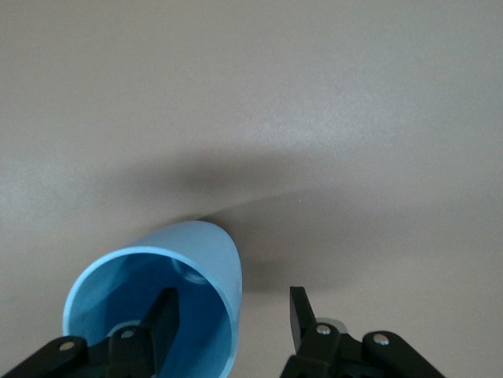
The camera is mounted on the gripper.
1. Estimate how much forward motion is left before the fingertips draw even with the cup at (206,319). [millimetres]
34
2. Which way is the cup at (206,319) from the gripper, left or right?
left
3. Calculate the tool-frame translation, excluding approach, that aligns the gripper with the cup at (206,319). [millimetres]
20 to the left / 30 down
